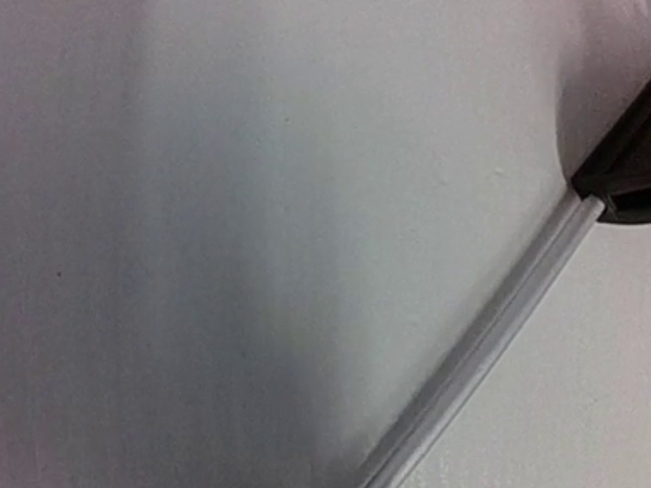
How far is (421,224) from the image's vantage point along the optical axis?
108 millimetres

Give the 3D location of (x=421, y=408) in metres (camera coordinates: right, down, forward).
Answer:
(0.018, 0.031, 0.106)

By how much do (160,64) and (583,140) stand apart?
0.09 m

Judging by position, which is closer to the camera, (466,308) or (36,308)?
(36,308)

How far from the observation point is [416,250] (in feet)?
0.35

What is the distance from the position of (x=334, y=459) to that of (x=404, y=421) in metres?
0.01

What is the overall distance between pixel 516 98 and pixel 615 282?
48 mm

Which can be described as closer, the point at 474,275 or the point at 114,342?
the point at 114,342

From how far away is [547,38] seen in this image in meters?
0.12

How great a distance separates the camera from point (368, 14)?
0.11 metres

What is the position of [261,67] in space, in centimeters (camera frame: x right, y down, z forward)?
(-1.1, -3.1, 10.0)

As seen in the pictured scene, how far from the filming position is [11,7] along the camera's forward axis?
0.09 m

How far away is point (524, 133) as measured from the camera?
0.383 feet

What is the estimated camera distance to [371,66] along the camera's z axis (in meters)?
0.11

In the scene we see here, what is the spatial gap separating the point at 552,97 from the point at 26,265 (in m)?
0.11

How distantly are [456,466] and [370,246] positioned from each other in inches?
1.84

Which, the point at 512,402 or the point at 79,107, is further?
the point at 512,402

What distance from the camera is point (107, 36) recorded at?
0.301ft

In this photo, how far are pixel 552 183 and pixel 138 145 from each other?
0.274ft

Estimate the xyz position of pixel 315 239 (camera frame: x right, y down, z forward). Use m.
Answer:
(-0.002, -0.001, 0.101)

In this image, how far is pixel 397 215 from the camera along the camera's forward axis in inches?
4.18
